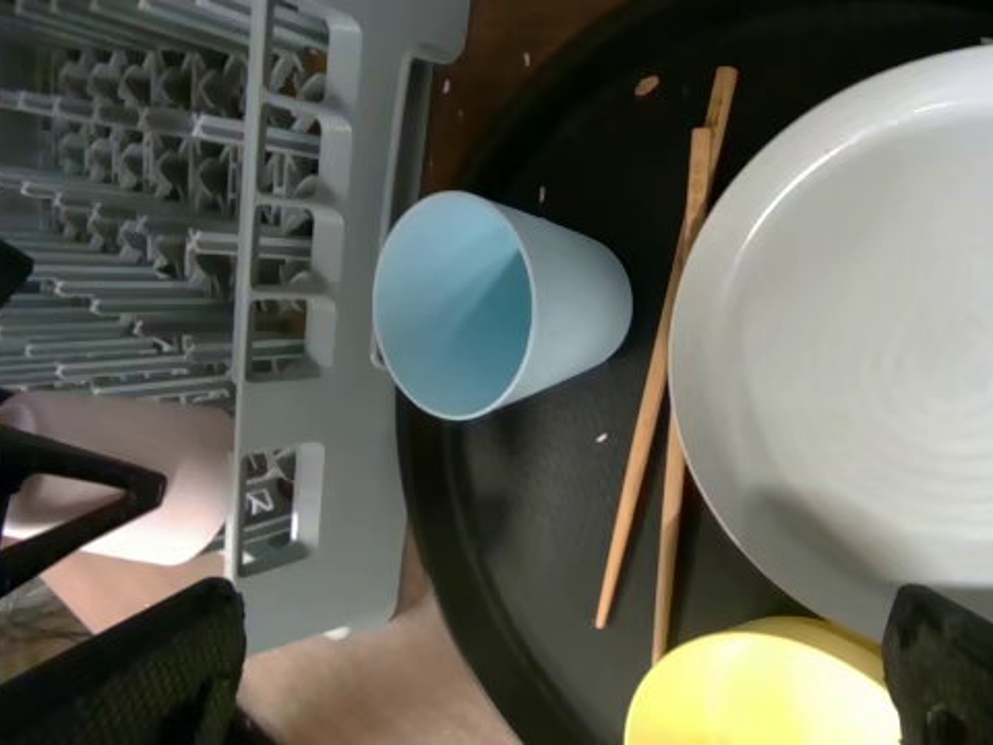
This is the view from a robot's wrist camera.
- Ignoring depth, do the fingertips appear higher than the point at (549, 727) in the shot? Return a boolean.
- True.
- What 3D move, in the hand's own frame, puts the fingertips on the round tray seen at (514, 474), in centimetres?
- Move the gripper 2.5 centimetres to the left, 11.3 centimetres down and 20.8 centimetres forward.
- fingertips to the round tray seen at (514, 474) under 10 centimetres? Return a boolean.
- false
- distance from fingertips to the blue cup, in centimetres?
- Around 19.3 centimetres, I'd say.
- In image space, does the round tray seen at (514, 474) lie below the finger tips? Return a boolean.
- False.
